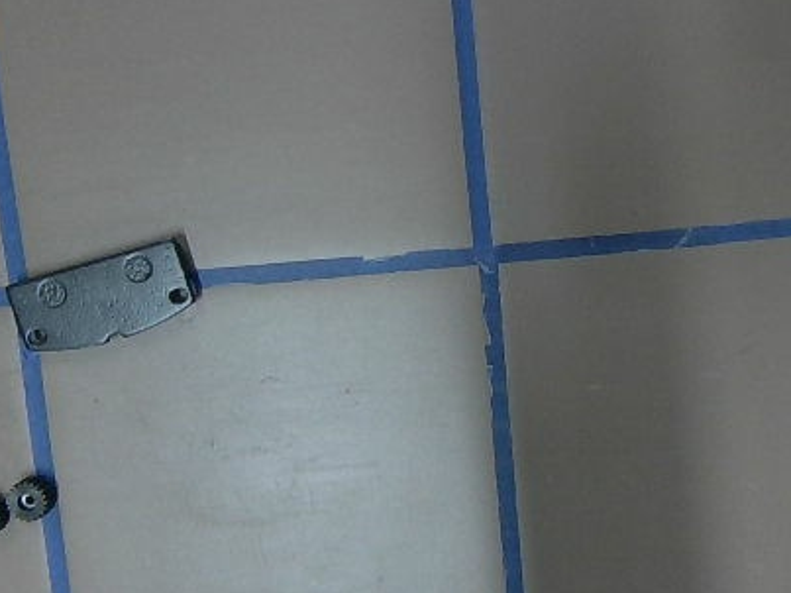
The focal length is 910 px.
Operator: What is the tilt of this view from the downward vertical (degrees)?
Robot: 7°
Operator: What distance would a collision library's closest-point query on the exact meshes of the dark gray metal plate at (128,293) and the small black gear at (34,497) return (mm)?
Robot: 67 millimeters
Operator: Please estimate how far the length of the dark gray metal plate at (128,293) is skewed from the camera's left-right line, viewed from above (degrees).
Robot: 18°
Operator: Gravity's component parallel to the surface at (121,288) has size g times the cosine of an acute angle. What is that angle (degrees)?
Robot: 89°
